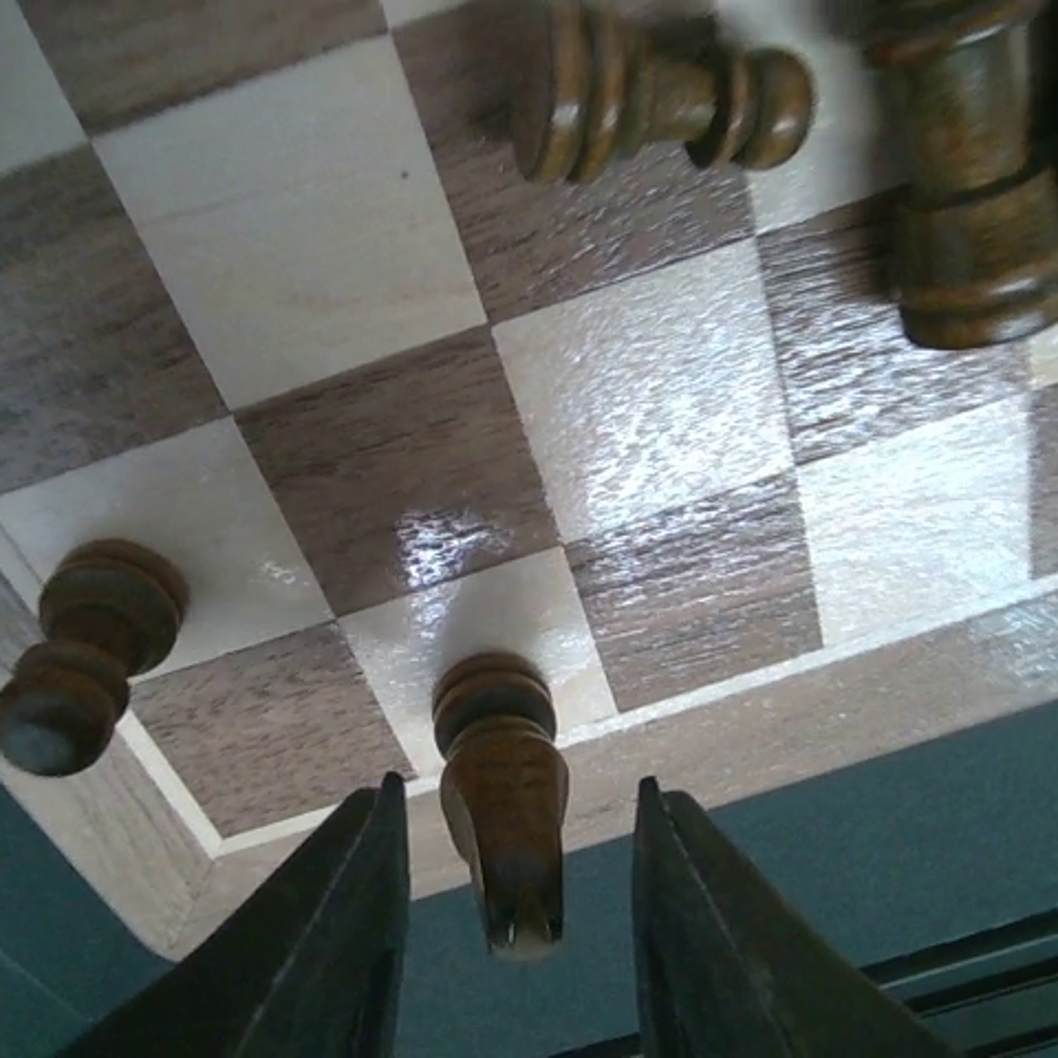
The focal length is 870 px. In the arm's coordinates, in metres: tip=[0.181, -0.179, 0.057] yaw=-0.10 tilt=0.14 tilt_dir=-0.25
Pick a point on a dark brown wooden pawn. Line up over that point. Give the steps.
Dark brown wooden pawn: at (111, 607)
Going straight down, the gripper lands at: (525, 833)
Offset right in the image ≈ -0.043 m
Offset up in the image ≈ 0.023 m
Image right, in the arm's axes = (cos(yaw), sin(yaw)) = (cos(-0.10), sin(-0.10)) = (0.995, -0.100)
Image up, in the arm's axes = (-sin(yaw), cos(yaw)) = (0.100, 0.995)
Move = offset right × image right + offset up × image up = -0.043 × (0.995, -0.100) + 0.023 × (0.100, 0.995) = (-0.040, 0.027) m
Target = tip + move = (0.181, -0.179) + (-0.040, 0.027) = (0.141, -0.152) m
Distance to move = √((-0.040)² + 0.027²) = 0.048 m
Already lined up (within 0.02 m)? 0.048 ≥ 0.02, so no
